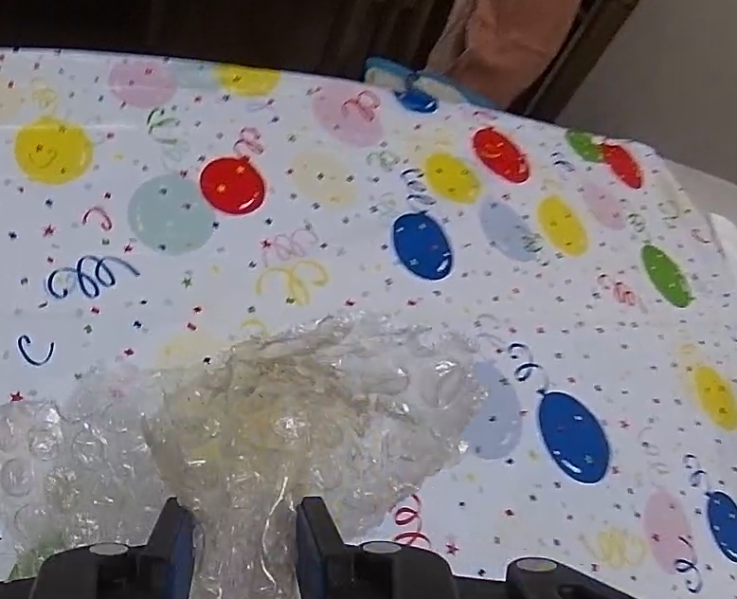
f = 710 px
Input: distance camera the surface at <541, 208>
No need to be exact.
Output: Approximately 18 in
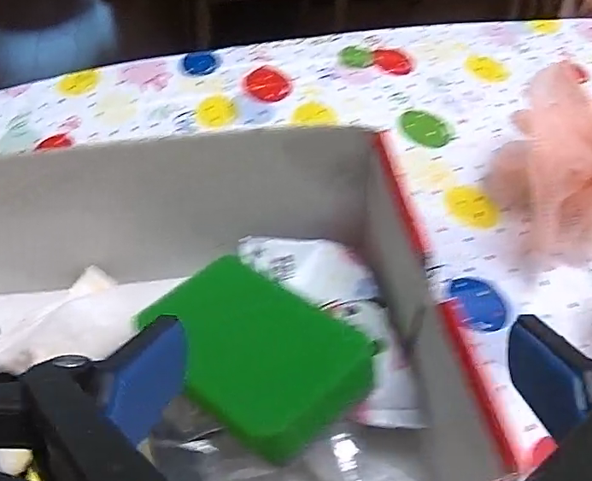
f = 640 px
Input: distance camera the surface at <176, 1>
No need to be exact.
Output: Approximately 86 in
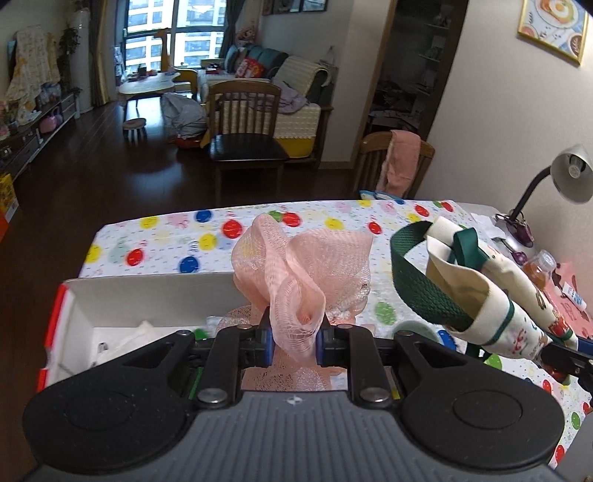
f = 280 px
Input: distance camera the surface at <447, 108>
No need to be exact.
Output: Approximately 39 in
